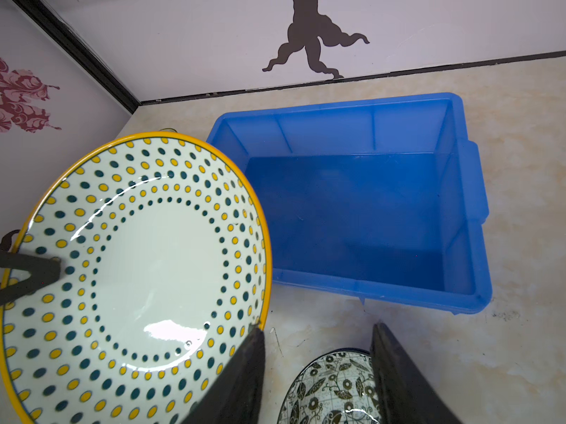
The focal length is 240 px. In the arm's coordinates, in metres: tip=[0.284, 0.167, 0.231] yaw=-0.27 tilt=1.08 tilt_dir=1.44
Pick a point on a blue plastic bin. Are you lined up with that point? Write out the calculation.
Blue plastic bin: pixel (363, 174)
Going straight down, the gripper lands at: (355, 355)
Error right in the image ~ 0.027 m
Error up in the image ~ 0.236 m
Image right, in the arm's axes = (cos(yaw), sin(yaw)) = (cos(-0.27), sin(-0.27)) = (0.964, -0.267)
Image up, in the arm's axes = (-sin(yaw), cos(yaw)) = (0.267, 0.964)
Move = error right * image right + error up * image up = 0.027 * (0.964, -0.267) + 0.236 * (0.267, 0.964) = (0.089, 0.220) m
Target = tip + move = (0.284, 0.167) + (0.089, 0.220) = (0.373, 0.387) m
Length of the move = sqrt(0.089**2 + 0.220**2) = 0.237 m
Lined up (within 0.02 m)? 0.237 >= 0.02, so no
